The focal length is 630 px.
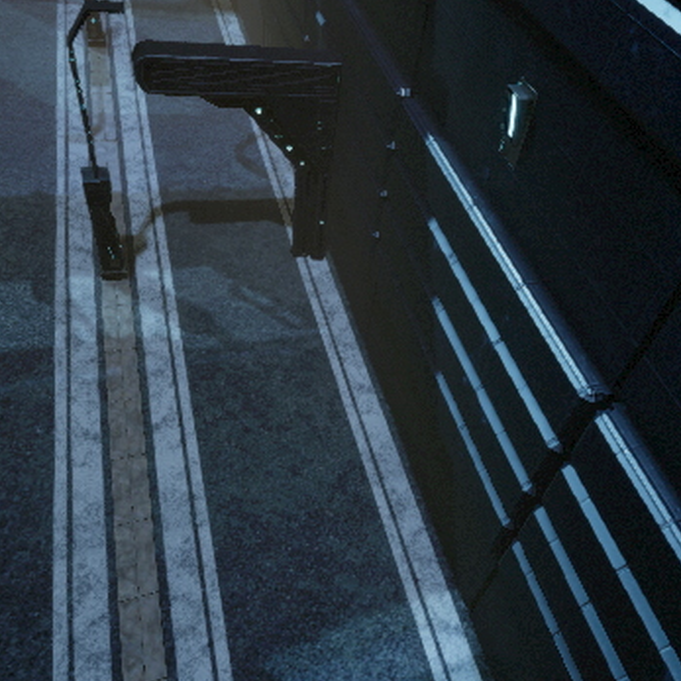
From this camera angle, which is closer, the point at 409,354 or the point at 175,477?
the point at 409,354

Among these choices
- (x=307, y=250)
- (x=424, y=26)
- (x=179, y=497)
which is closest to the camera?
(x=424, y=26)

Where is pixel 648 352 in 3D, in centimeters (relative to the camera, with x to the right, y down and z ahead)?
(275, 10, 519)

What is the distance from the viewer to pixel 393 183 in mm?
10327

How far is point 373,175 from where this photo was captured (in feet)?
37.4

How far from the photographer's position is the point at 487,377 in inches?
311

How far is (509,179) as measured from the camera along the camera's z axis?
714cm

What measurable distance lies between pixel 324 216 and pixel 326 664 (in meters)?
9.21

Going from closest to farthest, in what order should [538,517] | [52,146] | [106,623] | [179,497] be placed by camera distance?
[538,517]
[106,623]
[179,497]
[52,146]

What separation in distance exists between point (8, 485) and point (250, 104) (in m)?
7.87

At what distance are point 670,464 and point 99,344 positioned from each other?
11.3 metres

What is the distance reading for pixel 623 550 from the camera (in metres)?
5.59

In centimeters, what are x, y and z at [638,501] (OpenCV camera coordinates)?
(269, 145, 528)

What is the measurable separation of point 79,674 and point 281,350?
257 inches

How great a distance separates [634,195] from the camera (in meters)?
5.11

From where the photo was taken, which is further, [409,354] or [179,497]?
[179,497]

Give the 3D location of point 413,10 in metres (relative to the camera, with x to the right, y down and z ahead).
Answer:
(1.12, -4.88, 9.18)

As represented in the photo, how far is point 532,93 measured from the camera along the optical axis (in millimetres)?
6418

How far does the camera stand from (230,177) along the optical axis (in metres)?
17.7

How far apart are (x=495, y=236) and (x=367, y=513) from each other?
6.02 metres

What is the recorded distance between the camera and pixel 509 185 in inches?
282

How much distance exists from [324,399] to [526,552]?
621 cm

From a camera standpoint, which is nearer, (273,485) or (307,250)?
(273,485)
